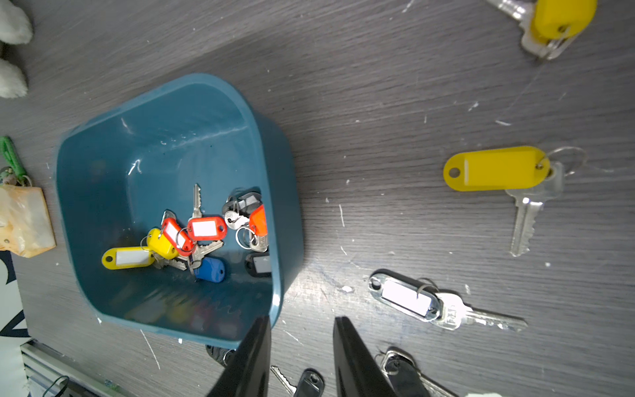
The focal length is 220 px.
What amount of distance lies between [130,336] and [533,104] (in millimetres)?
511

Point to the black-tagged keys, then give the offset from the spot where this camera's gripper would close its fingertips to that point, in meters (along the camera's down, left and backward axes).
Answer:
[409, 299], offset (0.016, -0.072, -0.064)

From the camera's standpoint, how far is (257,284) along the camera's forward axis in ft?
0.683

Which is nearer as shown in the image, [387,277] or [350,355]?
[350,355]

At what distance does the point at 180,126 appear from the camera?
0.194 meters

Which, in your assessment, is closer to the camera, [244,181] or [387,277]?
[387,277]

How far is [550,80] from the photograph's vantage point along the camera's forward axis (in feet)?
0.388

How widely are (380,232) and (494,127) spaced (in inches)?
3.57

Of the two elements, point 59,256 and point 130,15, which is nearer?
point 130,15

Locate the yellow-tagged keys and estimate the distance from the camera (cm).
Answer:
(494, 168), 12.9 cm

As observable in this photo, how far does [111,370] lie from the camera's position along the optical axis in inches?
14.94

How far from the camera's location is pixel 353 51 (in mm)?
156

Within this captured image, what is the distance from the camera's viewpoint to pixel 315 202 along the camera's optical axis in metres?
0.183

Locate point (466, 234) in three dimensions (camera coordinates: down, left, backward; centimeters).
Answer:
(2.1, -10.2, -14.3)

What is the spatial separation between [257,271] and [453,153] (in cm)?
17.9

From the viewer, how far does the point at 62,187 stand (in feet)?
0.692

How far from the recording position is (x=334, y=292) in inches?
7.34

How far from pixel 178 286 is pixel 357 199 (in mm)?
208

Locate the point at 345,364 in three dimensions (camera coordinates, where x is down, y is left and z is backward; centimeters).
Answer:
(5.3, -1.3, -7.6)
